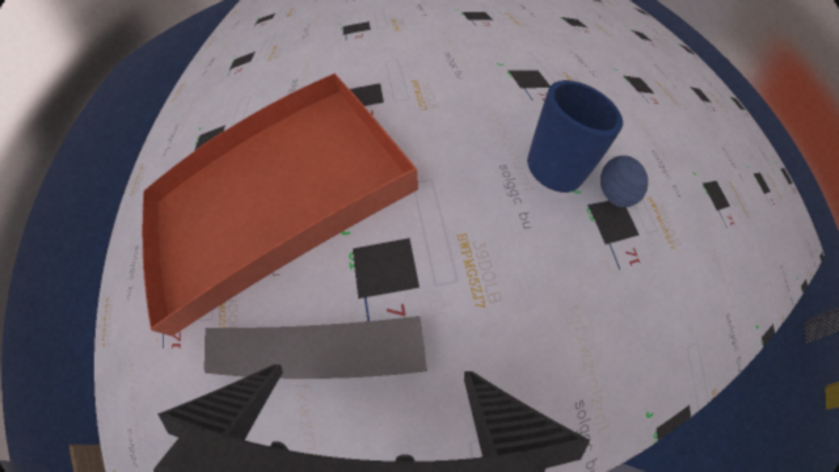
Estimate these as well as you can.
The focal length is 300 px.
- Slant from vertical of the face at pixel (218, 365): 90 degrees
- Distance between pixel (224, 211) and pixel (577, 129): 28.3 centimeters
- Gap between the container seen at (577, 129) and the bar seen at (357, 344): 14.2 centimeters
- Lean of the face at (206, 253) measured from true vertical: 90 degrees
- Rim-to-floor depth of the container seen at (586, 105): 6.5 centimeters
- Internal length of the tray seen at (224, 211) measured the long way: 23.9 centimeters
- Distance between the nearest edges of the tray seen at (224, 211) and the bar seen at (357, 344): 1.9 centimeters
